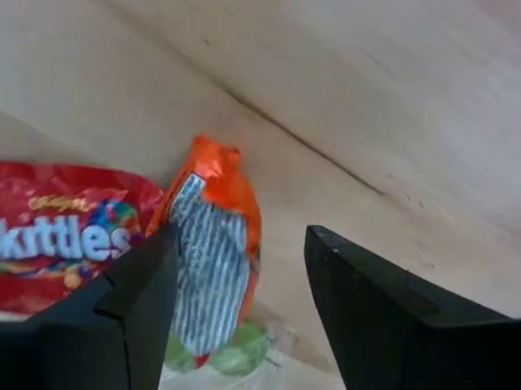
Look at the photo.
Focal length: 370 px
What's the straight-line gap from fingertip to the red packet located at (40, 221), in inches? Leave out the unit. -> 2.5
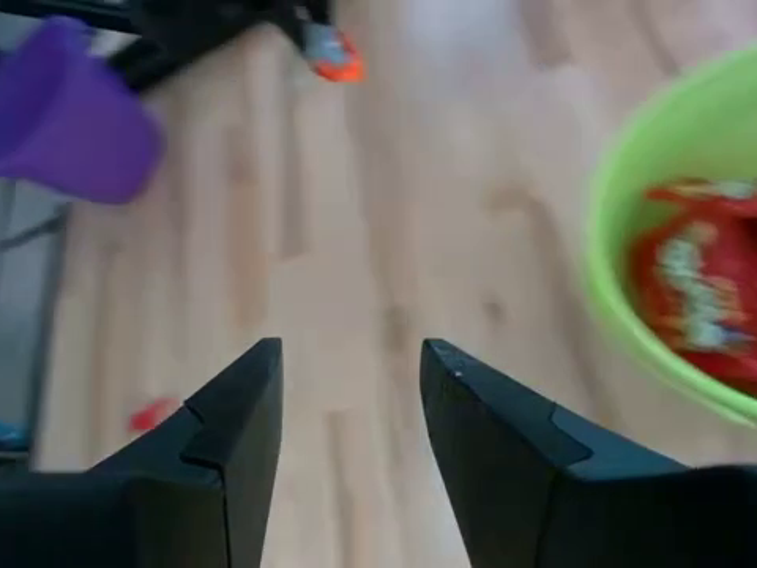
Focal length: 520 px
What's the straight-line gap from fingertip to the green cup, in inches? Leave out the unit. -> 8.8
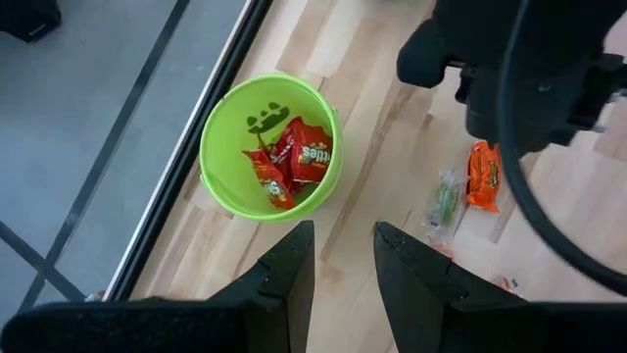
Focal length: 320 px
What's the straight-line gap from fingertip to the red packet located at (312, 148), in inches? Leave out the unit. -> 10.0
